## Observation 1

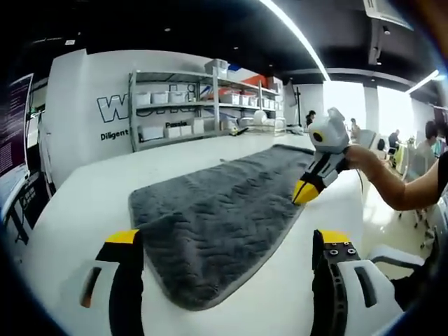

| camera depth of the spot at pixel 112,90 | 1.72 meters |
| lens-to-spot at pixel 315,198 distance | 0.26 meters |
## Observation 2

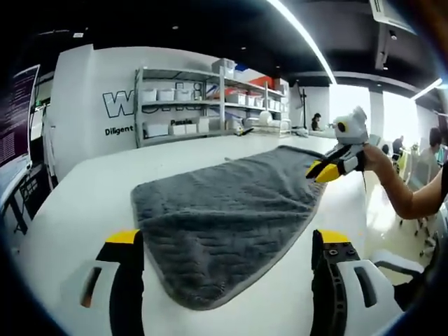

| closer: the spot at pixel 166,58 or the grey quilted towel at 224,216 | The grey quilted towel at 224,216 |
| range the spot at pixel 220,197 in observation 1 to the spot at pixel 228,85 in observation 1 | 3.54 meters |
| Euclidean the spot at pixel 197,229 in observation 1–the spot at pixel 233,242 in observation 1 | 0.06 meters |
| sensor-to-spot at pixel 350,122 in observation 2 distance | 0.21 meters |
